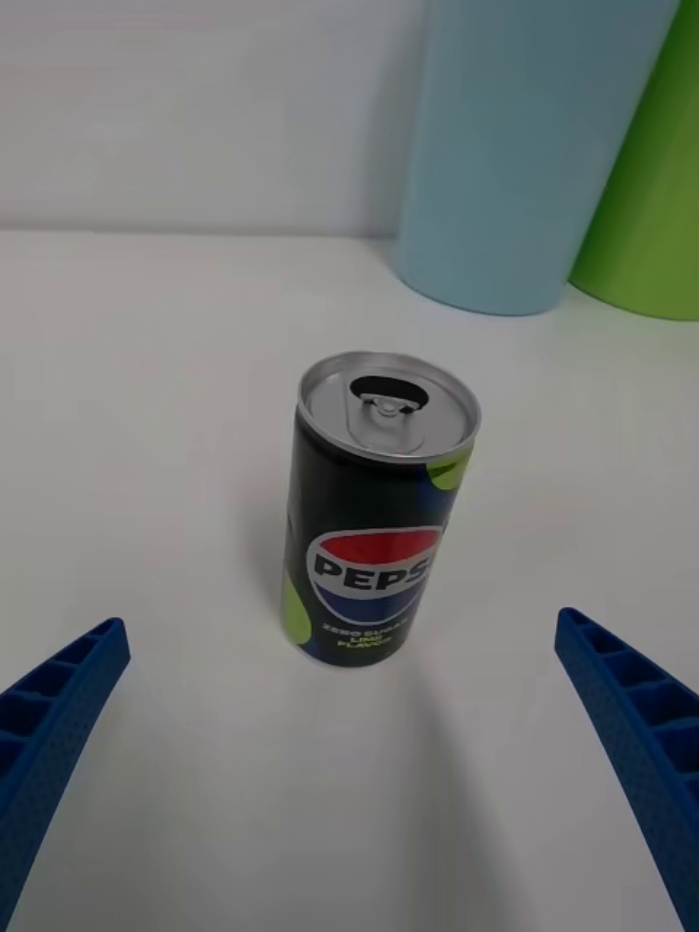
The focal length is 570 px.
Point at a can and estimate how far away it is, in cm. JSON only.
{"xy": [377, 468], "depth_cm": 14.3}
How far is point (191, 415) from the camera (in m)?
0.308
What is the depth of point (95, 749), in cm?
16.9
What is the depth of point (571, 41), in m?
0.344
